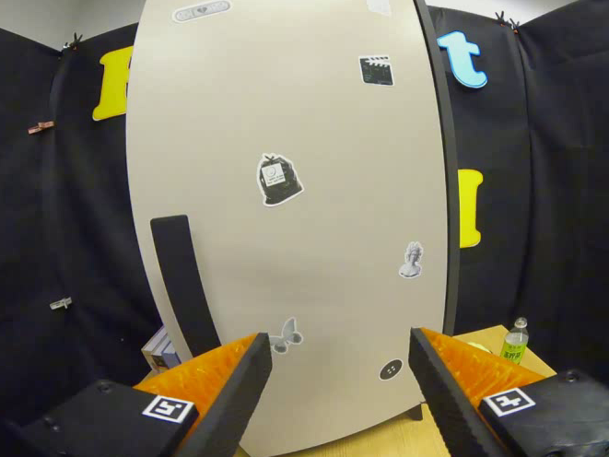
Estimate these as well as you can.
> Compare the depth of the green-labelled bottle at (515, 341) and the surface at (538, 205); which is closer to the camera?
green-labelled bottle at (515, 341)
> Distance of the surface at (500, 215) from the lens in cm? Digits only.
89.4
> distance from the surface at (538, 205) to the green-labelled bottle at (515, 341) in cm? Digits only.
64.1
